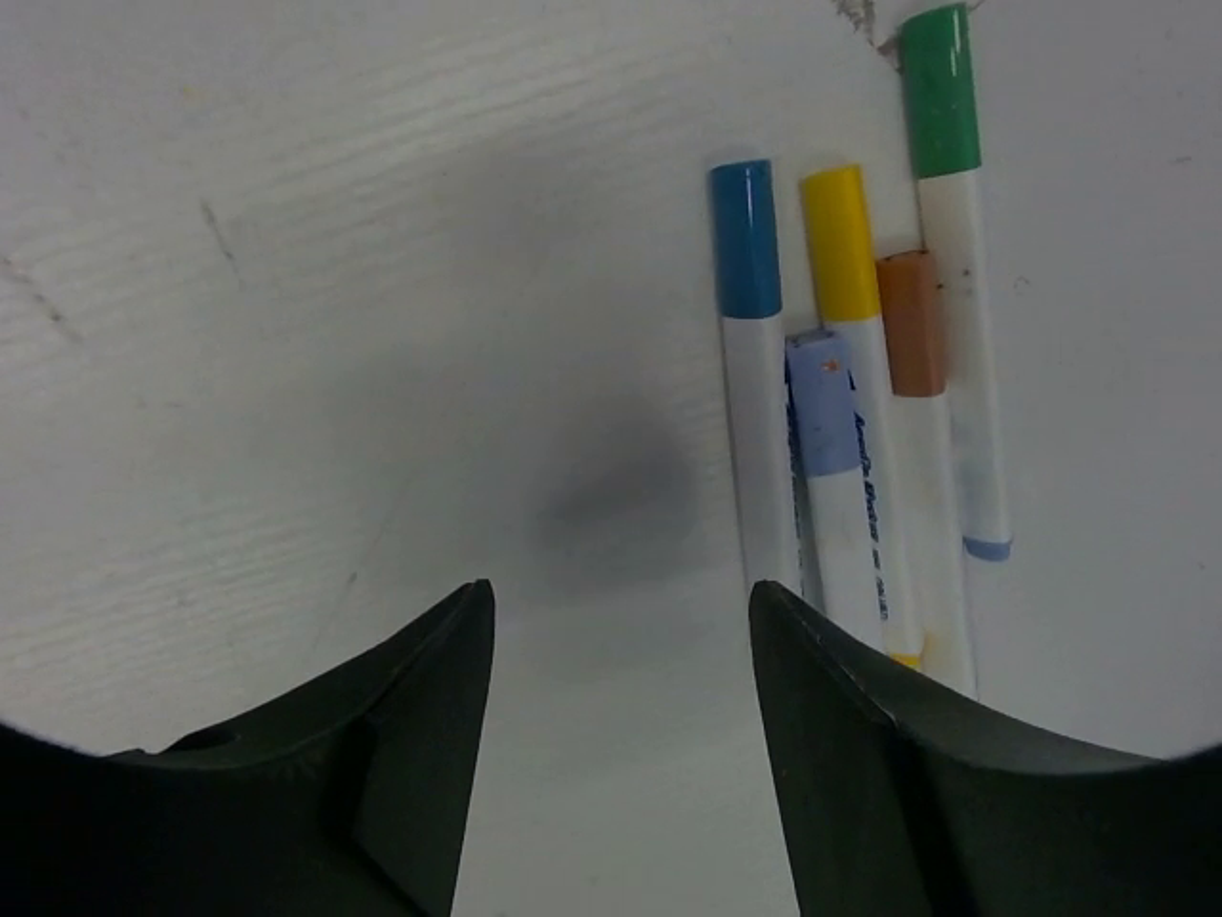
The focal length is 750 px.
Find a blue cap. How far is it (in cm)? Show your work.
Pixel: (739, 186)
Edge pixels: (739, 164), (751, 318)
Span in the image = sqrt((751 - 739)^2 + (318 - 164)^2) = 154 px
Actual span ≈ 3.0 cm
Depth = focal length * actual span / span in the image = 750 * 3.0 / 154 = 14.6 cm
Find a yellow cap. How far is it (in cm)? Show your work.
Pixel: (837, 239)
Edge pixels: (828, 171), (851, 320)
Span in the image = sqrt((851 - 828)^2 + (320 - 171)^2) = 151 px
Actual span ≈ 3.1 cm
Depth = focal length * actual span / span in the image = 750 * 3.1 / 151 = 15.4 cm
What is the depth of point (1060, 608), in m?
0.205
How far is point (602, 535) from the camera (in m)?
0.177
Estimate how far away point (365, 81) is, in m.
0.140
